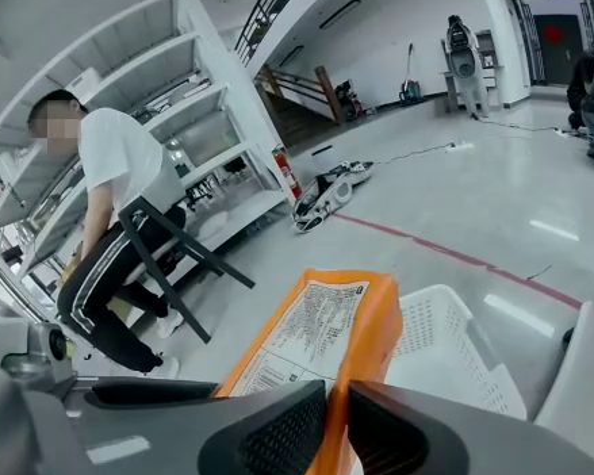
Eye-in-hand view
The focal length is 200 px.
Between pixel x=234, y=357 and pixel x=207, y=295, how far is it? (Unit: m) Roughly 0.619 metres
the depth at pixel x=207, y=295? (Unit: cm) Roughly 120.8 centimetres
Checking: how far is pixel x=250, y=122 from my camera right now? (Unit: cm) Roughly 166.5 centimetres
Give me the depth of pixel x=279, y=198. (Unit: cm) Roughly 153.3 centimetres
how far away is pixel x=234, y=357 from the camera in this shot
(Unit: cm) Roughly 68.0 centimetres
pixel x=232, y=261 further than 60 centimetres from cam Yes
